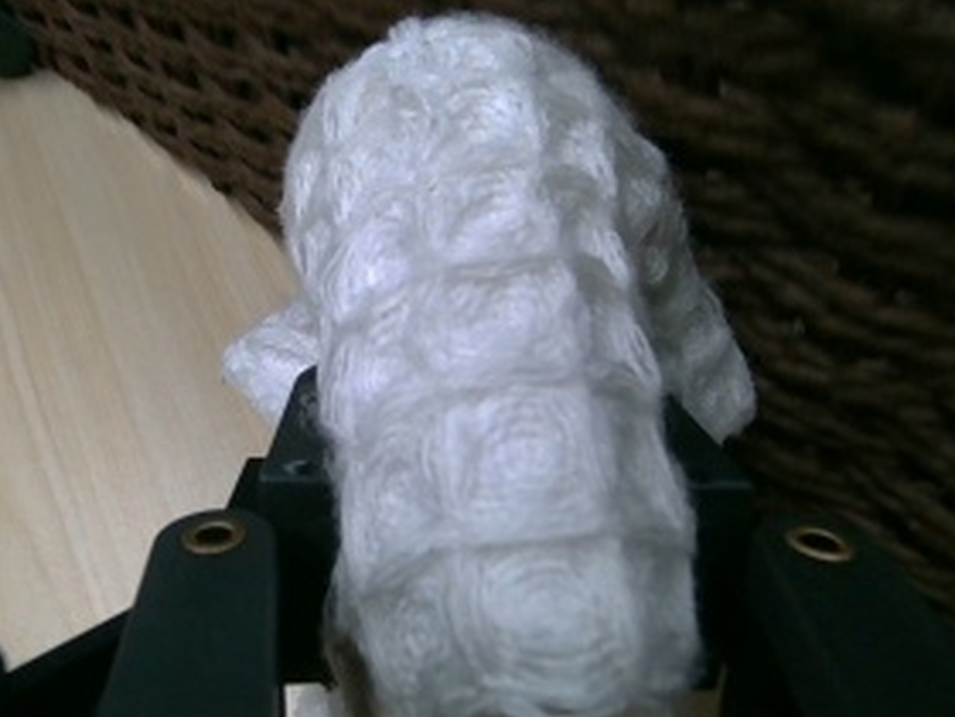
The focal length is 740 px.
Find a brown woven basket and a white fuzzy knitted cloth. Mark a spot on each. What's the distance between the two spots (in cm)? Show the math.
Brown woven basket: at (874, 97), depth: about 6.9 cm
White fuzzy knitted cloth: at (503, 319), depth: about 6.5 cm
Offset in the image plane: about 4.1 cm
Depth offset = 6.9 - 6.5 = 0.4 cm
Straight-line distance = sqrt(offset in the image plane^2 + depth offset^2) = sqrt(4.1^2 + 0.4^2) = 4.1 cm
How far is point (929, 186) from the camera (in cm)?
7.1
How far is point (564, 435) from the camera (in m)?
0.061
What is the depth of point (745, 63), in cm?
7.6
